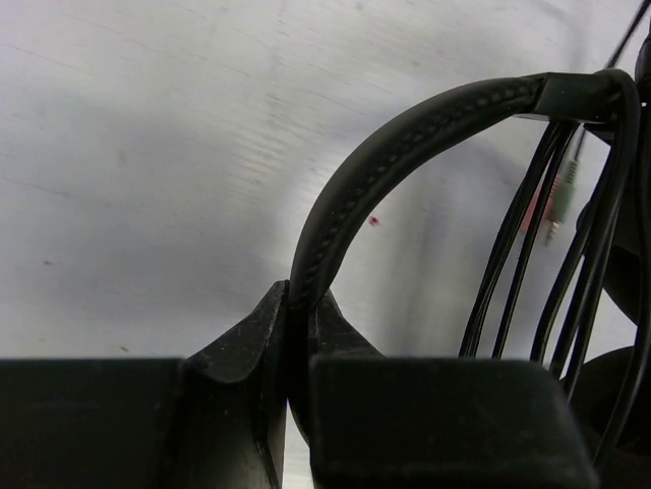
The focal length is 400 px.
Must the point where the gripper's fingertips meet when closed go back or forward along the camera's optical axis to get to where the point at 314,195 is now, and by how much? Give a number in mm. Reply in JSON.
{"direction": "forward", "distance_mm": 34}

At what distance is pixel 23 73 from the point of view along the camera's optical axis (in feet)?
0.49

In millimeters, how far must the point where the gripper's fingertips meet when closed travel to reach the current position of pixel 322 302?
33

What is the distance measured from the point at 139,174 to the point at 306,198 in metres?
0.07

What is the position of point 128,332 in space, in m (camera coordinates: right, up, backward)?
(-0.083, -0.037, -0.174)

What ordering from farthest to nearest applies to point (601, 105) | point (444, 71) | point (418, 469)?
point (444, 71)
point (601, 105)
point (418, 469)

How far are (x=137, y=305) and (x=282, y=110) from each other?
105mm

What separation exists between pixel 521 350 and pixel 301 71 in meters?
0.19

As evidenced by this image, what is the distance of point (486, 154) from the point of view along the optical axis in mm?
202

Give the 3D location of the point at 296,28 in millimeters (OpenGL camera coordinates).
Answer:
(-9, 94, -169)

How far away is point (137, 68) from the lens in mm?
157

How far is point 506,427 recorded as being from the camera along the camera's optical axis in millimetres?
29

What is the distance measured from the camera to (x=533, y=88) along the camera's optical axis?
0.10 meters

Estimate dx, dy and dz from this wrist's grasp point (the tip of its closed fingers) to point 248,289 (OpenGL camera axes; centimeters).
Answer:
(-2.6, -0.2, -3.4)

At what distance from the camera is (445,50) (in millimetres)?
187

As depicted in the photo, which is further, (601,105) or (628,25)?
(628,25)

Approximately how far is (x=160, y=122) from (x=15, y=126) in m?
0.05

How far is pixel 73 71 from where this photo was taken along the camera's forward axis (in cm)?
15.2

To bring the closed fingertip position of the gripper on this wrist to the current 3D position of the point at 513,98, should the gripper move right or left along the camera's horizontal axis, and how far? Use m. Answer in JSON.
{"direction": "right", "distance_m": 0.055}

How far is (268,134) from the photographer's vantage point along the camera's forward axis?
0.571ft

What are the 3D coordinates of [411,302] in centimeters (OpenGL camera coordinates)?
(4.8, -2.8, -20.6)

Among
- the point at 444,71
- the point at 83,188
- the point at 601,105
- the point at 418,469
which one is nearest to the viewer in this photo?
the point at 418,469

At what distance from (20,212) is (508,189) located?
0.735 ft

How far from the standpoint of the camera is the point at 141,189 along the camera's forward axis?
165 mm

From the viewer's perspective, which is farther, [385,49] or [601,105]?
[385,49]

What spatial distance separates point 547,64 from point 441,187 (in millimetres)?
84
